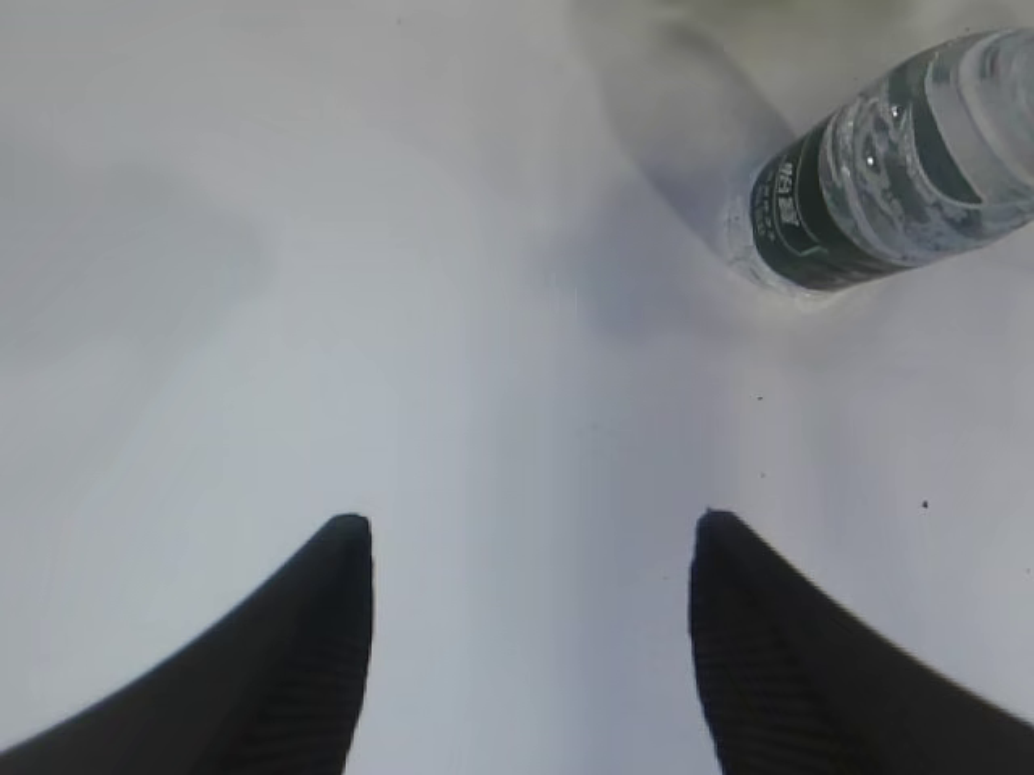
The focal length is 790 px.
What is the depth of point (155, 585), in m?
0.30
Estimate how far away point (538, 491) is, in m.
0.32
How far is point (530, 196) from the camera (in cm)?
32.8
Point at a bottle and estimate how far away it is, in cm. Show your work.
Pixel: (916, 173)
Opposite edges: (870, 87), (929, 261)
Apparent span = √((929 - 870)² + (261 - 87)²) = 184 px
Actual span ≈ 5.5 cm
Depth = focal length × actual span / apparent span = 790 × 5.5 / 184 = 23.6 cm
